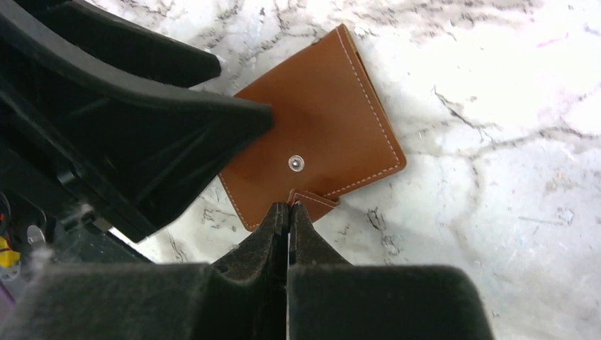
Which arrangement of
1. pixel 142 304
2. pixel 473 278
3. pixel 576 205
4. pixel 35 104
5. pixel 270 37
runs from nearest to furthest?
1. pixel 142 304
2. pixel 35 104
3. pixel 576 205
4. pixel 473 278
5. pixel 270 37

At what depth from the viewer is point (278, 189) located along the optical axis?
174 mm

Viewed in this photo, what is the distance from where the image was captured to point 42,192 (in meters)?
0.107

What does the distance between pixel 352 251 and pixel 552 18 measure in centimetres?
14.5

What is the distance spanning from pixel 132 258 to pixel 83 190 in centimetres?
19.7

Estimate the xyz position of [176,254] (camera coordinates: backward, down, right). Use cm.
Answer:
(-24.4, 6.6, -10.0)

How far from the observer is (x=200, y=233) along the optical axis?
0.753 feet

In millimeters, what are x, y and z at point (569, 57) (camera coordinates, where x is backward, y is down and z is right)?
(-128, -48, 112)

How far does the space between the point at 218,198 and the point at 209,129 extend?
0.301ft

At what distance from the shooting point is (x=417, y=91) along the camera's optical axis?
15.4 cm

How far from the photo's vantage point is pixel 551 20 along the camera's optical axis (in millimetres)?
128

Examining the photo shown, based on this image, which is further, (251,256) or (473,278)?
(473,278)

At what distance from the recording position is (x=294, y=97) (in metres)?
0.164

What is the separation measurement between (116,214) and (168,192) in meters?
0.026

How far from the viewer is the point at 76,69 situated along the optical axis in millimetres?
80

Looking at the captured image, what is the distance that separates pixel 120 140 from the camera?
0.364 ft

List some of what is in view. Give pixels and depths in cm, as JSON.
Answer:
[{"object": "closed card holder", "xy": [319, 134], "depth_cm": 16.1}]

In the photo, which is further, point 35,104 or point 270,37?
point 270,37
